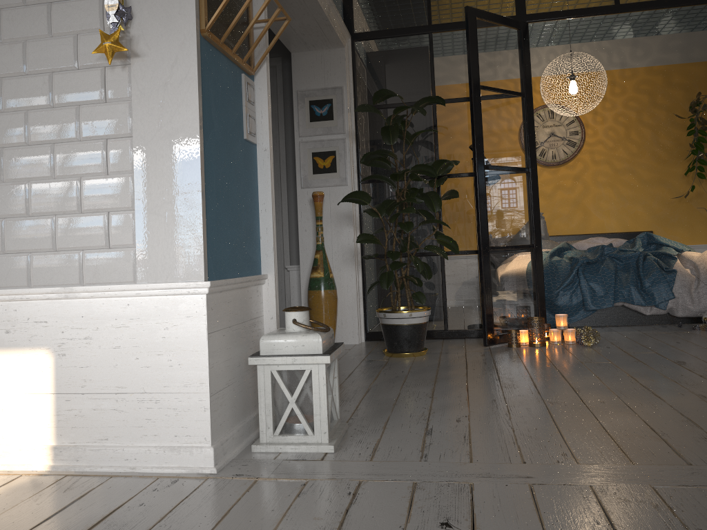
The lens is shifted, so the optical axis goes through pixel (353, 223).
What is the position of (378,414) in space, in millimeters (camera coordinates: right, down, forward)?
(103, 782, 2499)

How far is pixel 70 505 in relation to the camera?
1701 mm

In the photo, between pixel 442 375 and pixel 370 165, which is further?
pixel 370 165

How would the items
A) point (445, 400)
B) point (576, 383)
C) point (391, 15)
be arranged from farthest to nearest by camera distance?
point (391, 15) > point (576, 383) > point (445, 400)

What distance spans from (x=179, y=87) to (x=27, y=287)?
84 cm

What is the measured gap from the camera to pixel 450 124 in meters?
4.61

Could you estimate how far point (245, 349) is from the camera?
7.42 ft

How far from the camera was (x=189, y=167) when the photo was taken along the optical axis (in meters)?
1.94

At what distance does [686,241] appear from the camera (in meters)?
6.75

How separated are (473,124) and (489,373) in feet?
5.59

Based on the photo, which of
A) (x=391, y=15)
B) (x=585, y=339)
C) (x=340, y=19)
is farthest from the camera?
(x=391, y=15)

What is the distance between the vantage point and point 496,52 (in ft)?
14.1

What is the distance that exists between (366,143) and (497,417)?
275 cm

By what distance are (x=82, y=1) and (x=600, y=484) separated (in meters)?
2.18

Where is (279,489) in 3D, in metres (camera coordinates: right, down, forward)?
(-0.21, 0.76, 1.74)

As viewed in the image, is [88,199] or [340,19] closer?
[88,199]

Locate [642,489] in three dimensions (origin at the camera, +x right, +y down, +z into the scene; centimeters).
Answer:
(77, 71, 162)

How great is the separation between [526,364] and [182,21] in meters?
2.54

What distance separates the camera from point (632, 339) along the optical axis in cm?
412

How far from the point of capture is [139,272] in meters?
1.96

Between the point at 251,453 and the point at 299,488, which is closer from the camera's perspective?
the point at 299,488

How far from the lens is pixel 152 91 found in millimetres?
1978

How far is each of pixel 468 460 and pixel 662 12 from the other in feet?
19.3
